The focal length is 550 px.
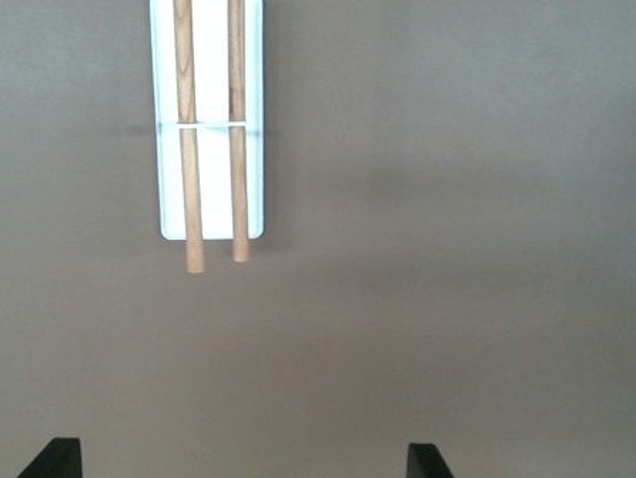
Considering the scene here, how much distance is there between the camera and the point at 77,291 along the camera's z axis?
0.57m

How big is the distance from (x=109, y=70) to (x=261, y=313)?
0.29 m

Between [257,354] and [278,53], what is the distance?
323 mm

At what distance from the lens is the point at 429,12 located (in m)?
0.57

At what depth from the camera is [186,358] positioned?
60.9cm

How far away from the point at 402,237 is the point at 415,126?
0.12 metres

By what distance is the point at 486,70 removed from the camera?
1.954 feet

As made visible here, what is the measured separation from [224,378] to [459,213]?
0.32 metres

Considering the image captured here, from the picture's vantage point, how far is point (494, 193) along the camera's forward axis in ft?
2.06

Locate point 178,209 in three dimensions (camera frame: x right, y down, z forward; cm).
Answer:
(-14.4, -3.1, 56.4)

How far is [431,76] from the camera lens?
0.59 m

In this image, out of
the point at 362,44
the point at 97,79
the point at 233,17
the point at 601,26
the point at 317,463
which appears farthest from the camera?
the point at 317,463

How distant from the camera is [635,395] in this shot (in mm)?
716

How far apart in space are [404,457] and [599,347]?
0.27 meters

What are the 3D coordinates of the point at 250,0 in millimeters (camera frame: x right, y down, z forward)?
(-65, -227, 535)

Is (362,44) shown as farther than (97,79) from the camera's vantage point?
Yes

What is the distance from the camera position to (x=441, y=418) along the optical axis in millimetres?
677

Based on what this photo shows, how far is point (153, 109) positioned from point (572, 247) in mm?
489

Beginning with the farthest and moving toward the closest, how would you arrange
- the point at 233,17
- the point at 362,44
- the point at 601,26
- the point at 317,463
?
1. the point at 317,463
2. the point at 601,26
3. the point at 362,44
4. the point at 233,17

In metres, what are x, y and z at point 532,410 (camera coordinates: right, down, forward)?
(0.266, 0.214, 0.694)

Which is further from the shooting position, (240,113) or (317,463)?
(317,463)

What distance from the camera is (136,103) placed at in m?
0.54

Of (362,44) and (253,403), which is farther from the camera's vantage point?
(253,403)
